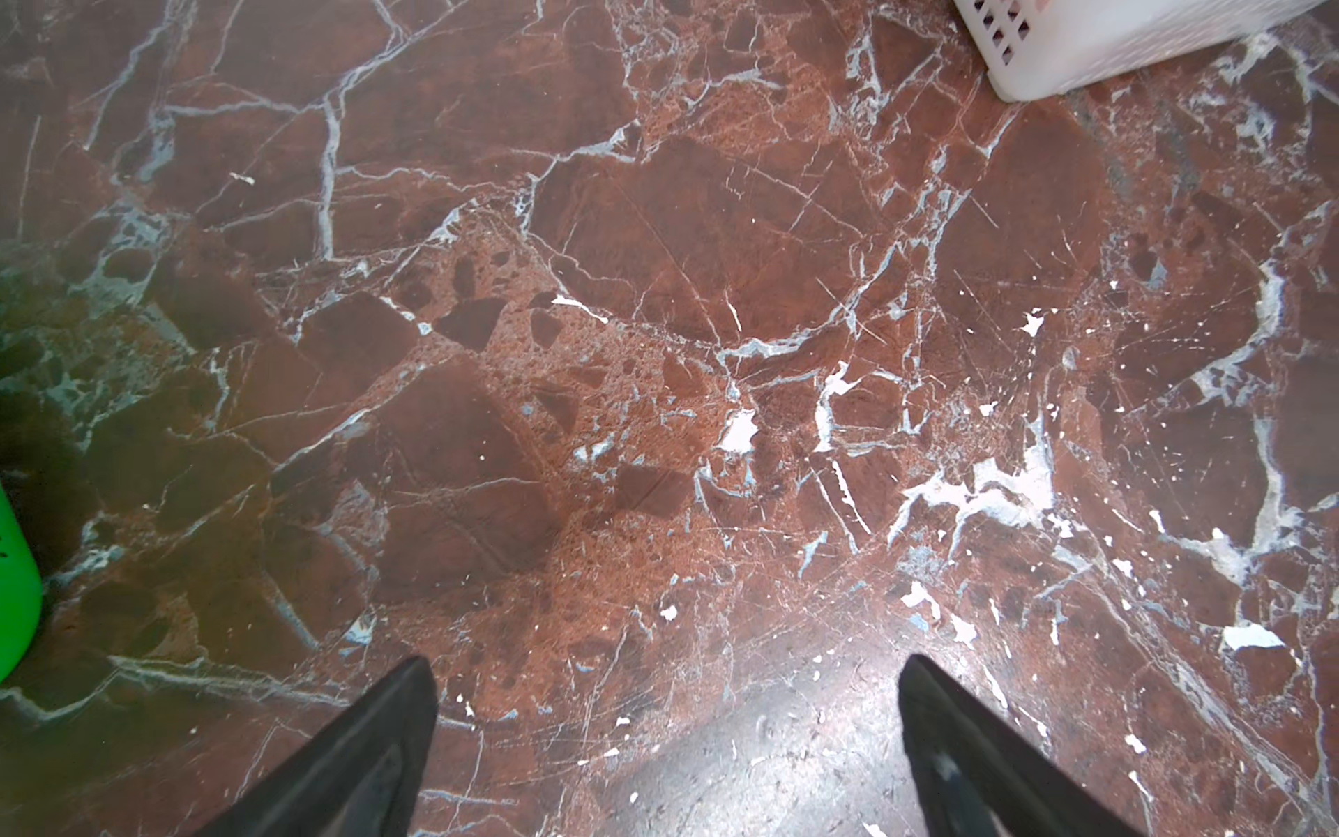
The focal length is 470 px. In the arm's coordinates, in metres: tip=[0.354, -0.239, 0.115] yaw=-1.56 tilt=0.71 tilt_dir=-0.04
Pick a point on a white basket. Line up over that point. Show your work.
White basket: at (1053, 44)
Spot straight below the gripper: (650, 612)
Offset right in the picture ~ 0.180 m
Offset up in the picture ~ 0.231 m
Picture right, in the arm's axes = (cos(yaw), sin(yaw)) = (cos(-1.56), sin(-1.56)) = (0.011, -1.000)
Picture up, in the arm's axes = (-sin(yaw), cos(yaw)) = (1.000, 0.011)
Move = offset right * picture right + offset up * picture up = 0.180 * (0.011, -1.000) + 0.231 * (1.000, 0.011) = (0.233, -0.177) m
Goal = tip + move = (0.354, -0.239) + (0.233, -0.177) = (0.587, -0.416) m
Length of the move = sqrt(0.233**2 + (-0.177)**2) = 0.293 m
Lined up to begin with (within 0.02 m)? 0.293 >= 0.02, so no
